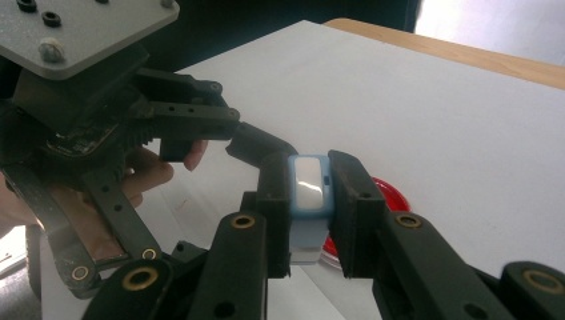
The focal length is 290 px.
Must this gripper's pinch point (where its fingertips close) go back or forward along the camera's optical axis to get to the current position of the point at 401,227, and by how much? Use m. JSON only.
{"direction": "back", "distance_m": 0.044}

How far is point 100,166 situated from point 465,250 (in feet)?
0.731

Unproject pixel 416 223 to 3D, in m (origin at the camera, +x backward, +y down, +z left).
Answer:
(-0.070, 0.016, -0.033)

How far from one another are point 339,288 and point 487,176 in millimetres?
156

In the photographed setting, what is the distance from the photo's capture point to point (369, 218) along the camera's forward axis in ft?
0.239

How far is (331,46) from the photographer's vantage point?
469 mm

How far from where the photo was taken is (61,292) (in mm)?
215

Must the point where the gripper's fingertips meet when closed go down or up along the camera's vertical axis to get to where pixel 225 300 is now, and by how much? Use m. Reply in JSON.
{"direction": "down", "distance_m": 0.017}

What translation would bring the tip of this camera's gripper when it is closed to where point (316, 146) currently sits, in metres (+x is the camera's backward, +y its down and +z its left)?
(-0.184, -0.020, -0.026)

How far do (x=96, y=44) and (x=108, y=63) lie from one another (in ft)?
0.049

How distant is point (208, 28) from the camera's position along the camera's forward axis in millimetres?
1097

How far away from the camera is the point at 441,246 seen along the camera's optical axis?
62 mm

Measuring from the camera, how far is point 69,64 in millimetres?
93

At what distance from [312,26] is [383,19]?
97.5 centimetres

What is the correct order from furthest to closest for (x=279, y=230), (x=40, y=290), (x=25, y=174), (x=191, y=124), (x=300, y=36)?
(x=300, y=36) → (x=40, y=290) → (x=191, y=124) → (x=25, y=174) → (x=279, y=230)

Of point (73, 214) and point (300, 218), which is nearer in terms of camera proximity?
point (300, 218)

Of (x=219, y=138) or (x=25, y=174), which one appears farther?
(x=219, y=138)

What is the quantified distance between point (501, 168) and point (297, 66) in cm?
29.2

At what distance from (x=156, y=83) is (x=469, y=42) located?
170.5 centimetres

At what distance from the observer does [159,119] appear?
0.478 ft

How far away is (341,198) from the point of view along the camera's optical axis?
0.262 ft

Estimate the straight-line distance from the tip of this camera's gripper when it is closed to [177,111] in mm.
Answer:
80

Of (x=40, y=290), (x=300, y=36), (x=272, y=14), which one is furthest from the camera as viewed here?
(x=272, y=14)

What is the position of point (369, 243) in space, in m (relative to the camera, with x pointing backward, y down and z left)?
(-0.075, 0.022, -0.023)

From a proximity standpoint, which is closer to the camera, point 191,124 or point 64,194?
point 64,194

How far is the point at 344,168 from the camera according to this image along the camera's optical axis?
8.8 centimetres

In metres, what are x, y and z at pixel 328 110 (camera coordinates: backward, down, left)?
(-0.339, -0.058, -0.054)
